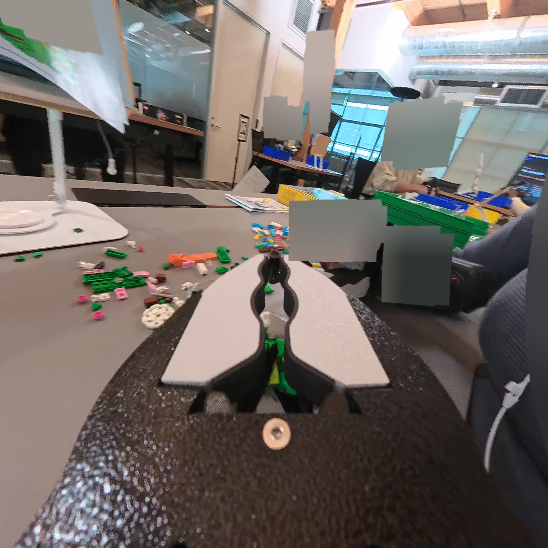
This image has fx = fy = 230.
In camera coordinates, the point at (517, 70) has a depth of 361.8 centimetres.
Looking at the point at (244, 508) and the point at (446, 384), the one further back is the point at (446, 384).
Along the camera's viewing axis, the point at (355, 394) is 6.1 centimetres out.
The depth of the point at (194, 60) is 329.9 centimetres.
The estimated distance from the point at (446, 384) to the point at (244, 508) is 29.2 centimetres.
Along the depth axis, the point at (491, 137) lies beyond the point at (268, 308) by 468.8 centimetres.
